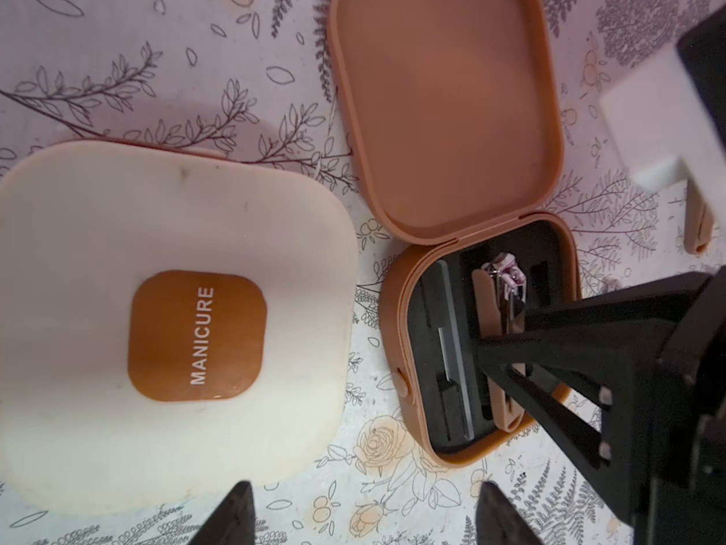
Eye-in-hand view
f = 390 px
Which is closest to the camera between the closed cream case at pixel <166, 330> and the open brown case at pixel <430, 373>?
closed cream case
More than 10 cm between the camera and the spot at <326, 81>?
Yes.
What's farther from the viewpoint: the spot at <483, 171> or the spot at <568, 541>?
spot at <568, 541>
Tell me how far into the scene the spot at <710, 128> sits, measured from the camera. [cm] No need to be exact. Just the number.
8
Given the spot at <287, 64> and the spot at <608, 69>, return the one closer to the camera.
spot at <287, 64>
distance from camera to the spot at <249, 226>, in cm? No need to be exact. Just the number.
12
